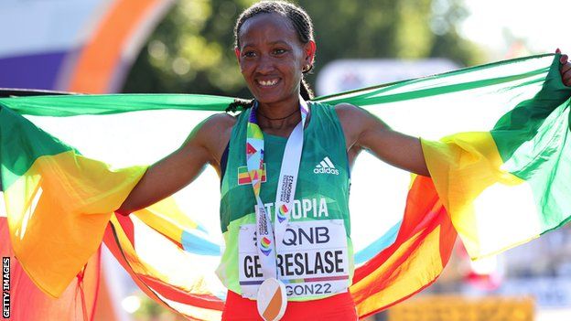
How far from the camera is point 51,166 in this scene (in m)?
8.30

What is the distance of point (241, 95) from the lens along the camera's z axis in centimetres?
5989

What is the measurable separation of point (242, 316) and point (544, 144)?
78.5 inches

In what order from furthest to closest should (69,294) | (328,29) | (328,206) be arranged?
(328,29) → (69,294) → (328,206)

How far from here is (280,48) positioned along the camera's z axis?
24.2 ft

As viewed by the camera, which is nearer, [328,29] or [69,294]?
[69,294]

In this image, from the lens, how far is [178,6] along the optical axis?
161 feet

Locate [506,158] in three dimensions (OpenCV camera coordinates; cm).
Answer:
(96, -1, 831)

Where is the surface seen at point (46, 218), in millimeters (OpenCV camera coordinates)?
(-1019, 246, 8173)

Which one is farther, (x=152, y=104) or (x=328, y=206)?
(x=152, y=104)

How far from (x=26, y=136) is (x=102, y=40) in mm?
12587

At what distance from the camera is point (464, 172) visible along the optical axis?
8.05 metres

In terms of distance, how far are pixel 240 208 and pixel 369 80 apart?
36.8ft

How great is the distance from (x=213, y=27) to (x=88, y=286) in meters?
48.0

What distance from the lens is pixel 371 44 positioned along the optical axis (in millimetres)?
71292

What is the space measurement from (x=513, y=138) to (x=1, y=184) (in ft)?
7.61

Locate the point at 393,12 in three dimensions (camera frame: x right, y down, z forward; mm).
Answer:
(4146, -5716, 73987)

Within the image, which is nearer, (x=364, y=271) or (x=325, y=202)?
(x=325, y=202)

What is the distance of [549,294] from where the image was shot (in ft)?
121

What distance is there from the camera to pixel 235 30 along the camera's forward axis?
782 cm

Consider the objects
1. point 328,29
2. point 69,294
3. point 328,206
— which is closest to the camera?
point 328,206

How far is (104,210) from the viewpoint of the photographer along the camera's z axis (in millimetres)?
8005

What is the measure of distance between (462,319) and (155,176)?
14.6 meters
